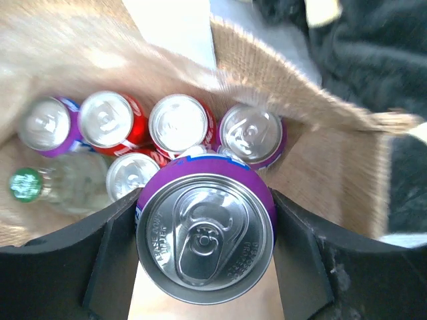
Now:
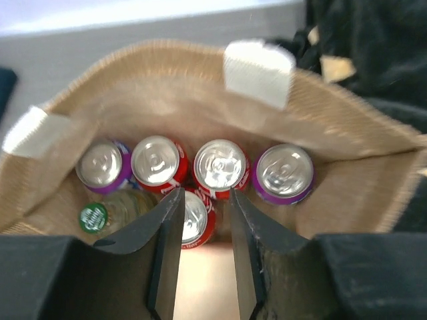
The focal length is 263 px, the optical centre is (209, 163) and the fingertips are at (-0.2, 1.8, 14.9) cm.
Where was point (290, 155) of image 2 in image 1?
[256, 115]
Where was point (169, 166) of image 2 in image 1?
[122, 125]
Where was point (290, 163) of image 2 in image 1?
[257, 124]
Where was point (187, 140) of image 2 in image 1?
[145, 95]
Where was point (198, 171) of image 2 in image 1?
[155, 132]
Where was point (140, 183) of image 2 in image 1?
[91, 144]
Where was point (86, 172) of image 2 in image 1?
[30, 133]
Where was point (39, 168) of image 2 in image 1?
out of view
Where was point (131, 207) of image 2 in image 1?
[81, 172]
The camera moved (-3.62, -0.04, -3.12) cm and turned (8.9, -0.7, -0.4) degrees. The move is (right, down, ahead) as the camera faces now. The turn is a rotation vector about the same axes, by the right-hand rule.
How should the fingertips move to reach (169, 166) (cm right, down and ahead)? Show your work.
In image 1: (122, 125)
Lens distortion: small
Without the rotation = (122, 125) rotated by (-8.9, 0.7, 0.4) degrees = (127, 166)
Disparity in x = 127 - 169 = -42 px
Pixels from centre = 127 - 209 = -82 px
Depth = (focal length × move right - pixels from centre × move ahead) / disparity = (263 × (-3.62) - (-82) × (-3.12)) / (-42) = (-952.06 - 255.84) / (-42) = -1207.9 / (-42) = 28.8 cm
Right of the camera = (x - centre x) × depth / focal length = (169 - 209) × 28.8 / 263 = -4.4 cm
Down from the camera = (y - centre y) × depth / focal length = (166 - 163) × 28.8 / 263 = 0.3 cm
From the fingertips = (right, down, depth) - fingertips = (-4.4, 0.3, 28.8) - (-0.2, 1.8, 14.9) = (-4.2, -1.5, 13.9) cm
Between the fingers? no
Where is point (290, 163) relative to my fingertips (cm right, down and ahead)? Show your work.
In image 1: (257, 124)
Lens distortion: small
Without the rotation = (257, 124) rotated by (-8.9, 0.7, 0.4) degrees = (260, 165)
Disparity in x = 260 - 290 = -30 px
Pixels from centre = 260 - 209 = 51 px
Depth = (focal length × move right - pixels from centre × move ahead) / disparity = (263 × (-3.62) - 51 × (-3.12)) / (-30) = (-952.06 - (-159.12)) / (-30) = -792.94 / (-30) = 26.4 cm
Right of the camera = (x - centre x) × depth / focal length = (290 - 209) × 26.4 / 263 = 8.1 cm
Down from the camera = (y - centre y) × depth / focal length = (163 - 163) × 26.4 / 263 = 0.0 cm
From the fingertips = (right, down, depth) - fingertips = (8.1, 0.0, 26.4) - (-0.2, 1.8, 14.9) = (8.3, -1.8, 11.5) cm
Between the fingers? no
